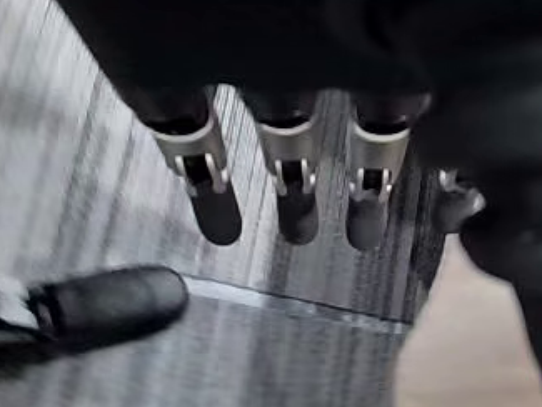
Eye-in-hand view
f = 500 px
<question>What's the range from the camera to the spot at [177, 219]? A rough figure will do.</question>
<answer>about 63 cm</answer>
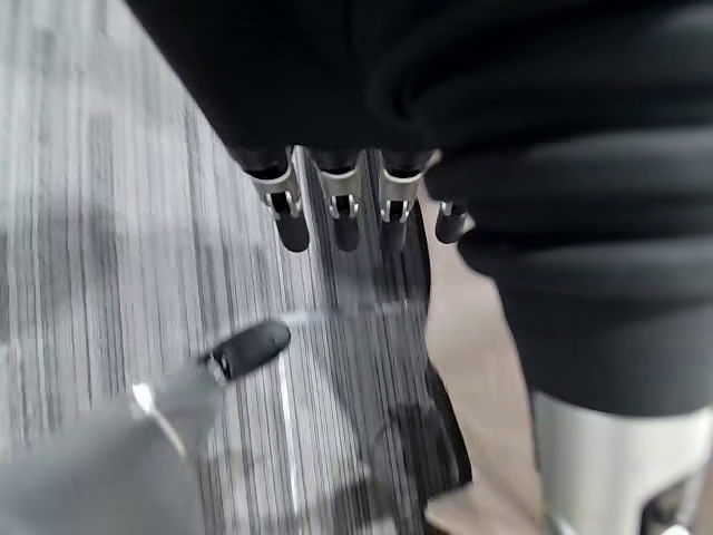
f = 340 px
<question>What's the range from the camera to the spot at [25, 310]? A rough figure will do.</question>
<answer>about 54 cm</answer>
